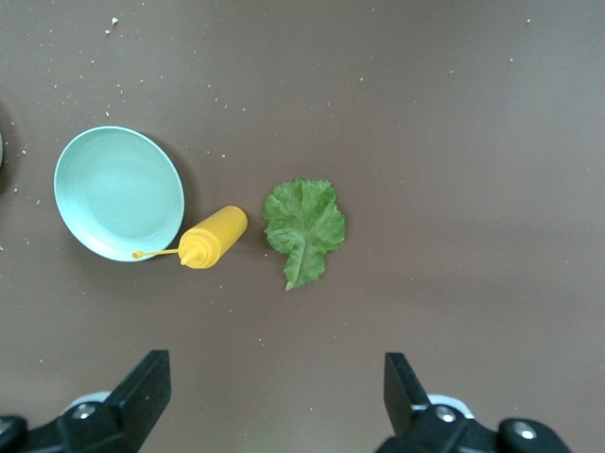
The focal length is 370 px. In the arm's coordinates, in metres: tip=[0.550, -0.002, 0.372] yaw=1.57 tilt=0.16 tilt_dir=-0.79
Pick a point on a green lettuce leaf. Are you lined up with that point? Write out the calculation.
Green lettuce leaf: pixel (303, 217)
Spot straight below the gripper: (323, 212)
Error right in the image: about -0.027 m
Error up in the image: about -0.008 m
Image right, in the arm's axes = (cos(yaw), sin(yaw)) = (cos(1.57), sin(1.57)) = (0.001, 1.000)
Image up, in the arm's axes = (-sin(yaw), cos(yaw)) = (-1.000, 0.001)
Move = error right * image right + error up * image up = -0.027 * (0.001, 1.000) + (-0.008) * (-1.000, 0.001) = (0.008, -0.027) m
Goal = tip + move = (0.550, -0.002) + (0.008, -0.027) = (0.558, -0.029) m
Length of the move = sqrt(0.008^2 + (-0.027)^2) = 0.028 m
Lined up (within 0.02 m)? 0.028 >= 0.02, so no
